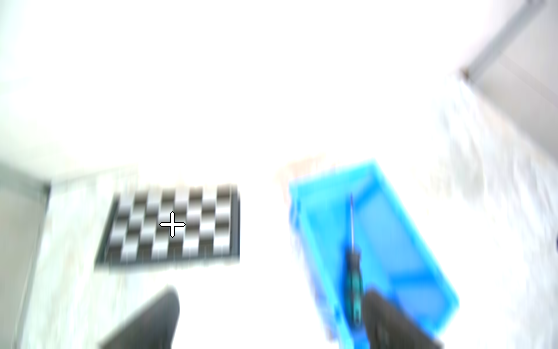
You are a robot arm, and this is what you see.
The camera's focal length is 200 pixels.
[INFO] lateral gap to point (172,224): left 7.1 inches
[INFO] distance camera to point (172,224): 14.1 inches
